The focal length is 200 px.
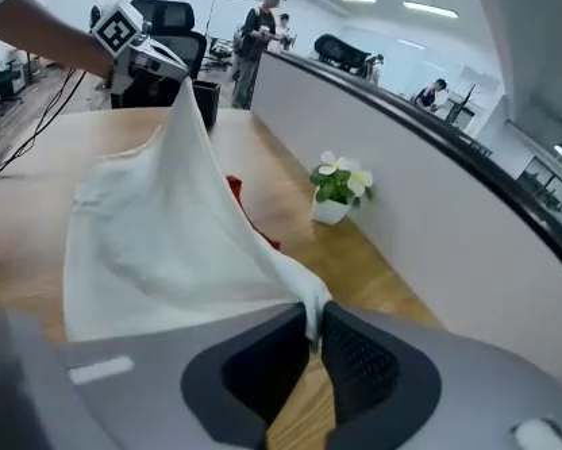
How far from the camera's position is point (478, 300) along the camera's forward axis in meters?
0.233

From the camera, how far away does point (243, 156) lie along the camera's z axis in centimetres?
52.6

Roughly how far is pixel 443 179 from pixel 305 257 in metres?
0.265

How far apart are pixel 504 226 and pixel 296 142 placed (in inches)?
20.86

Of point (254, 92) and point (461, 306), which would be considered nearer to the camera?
point (461, 306)

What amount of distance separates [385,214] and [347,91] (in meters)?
0.277

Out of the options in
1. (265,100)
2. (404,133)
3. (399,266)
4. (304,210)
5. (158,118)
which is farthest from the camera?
(265,100)

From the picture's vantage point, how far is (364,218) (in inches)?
16.46

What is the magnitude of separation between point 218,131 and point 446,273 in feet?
2.218

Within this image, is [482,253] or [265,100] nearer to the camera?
[482,253]

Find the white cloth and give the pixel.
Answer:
(158, 233)

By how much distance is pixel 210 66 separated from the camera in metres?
3.857

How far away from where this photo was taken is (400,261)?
359 mm

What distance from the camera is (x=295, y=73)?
19.73 inches

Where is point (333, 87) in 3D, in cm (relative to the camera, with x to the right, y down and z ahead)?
(11.1, -31.8, 39.9)

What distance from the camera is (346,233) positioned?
1.370ft

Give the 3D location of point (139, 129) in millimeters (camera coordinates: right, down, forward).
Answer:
(-408, -255, 499)

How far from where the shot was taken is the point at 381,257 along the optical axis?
391 mm
